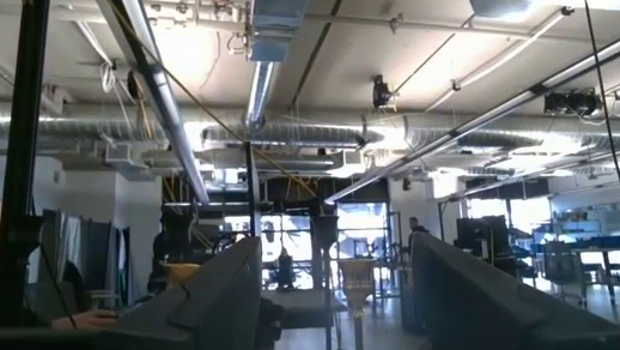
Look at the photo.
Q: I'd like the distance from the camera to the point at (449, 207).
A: That's 5.28 m.
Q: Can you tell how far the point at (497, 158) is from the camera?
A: 5.43 m.
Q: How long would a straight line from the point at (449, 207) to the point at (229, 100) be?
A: They're about 3.24 m apart.
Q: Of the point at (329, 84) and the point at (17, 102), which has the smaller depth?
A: Closer: the point at (17, 102)
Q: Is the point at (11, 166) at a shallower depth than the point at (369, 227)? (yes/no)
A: yes
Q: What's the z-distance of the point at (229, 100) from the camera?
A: 4.67 m.
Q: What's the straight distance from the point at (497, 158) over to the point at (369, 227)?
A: Straight line: 2.04 m.
